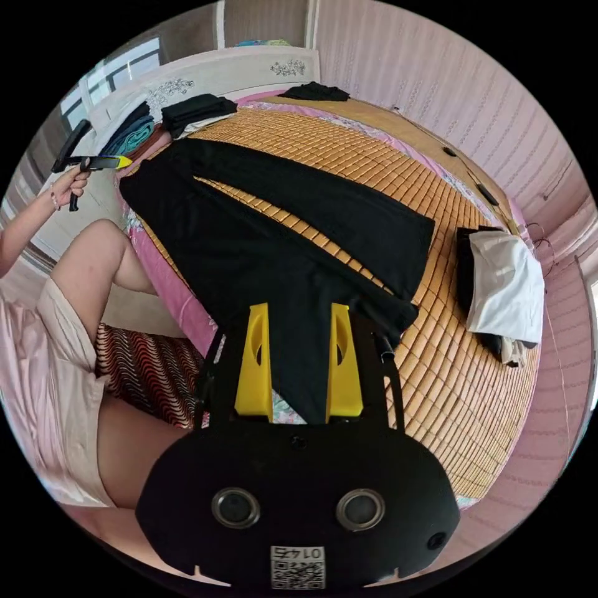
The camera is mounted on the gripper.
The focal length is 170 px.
Between the spot at pixel (212,298) and the spot at pixel (387,199), the object deeper in the scene is the spot at pixel (387,199).
In this image, the depth of the spot at pixel (211,332) is roughly 9 in.
In the depth comparison of the spot at pixel (275,368) and the spot at pixel (229,396), the closer one is the spot at pixel (229,396).
The depth of the spot at pixel (174,414) is 12 in.
The distance of the spot at pixel (212,298) from the spot at pixel (387,199) is about 16 in.
